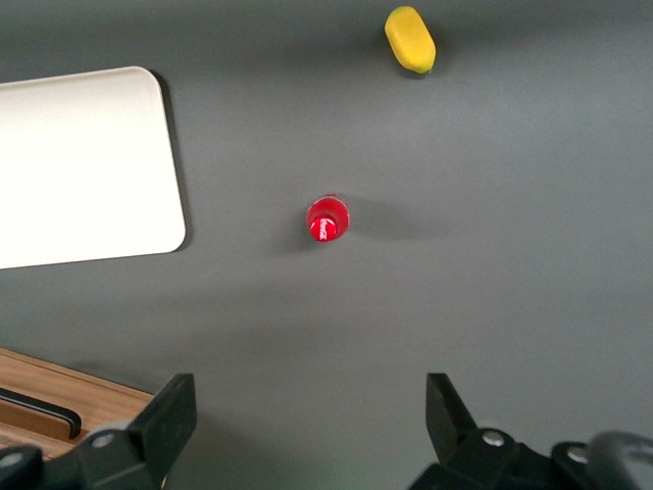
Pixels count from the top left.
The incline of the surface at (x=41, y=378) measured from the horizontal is 84°.
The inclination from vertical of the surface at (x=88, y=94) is 89°.
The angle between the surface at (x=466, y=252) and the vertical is 90°.
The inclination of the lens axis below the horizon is 79°.
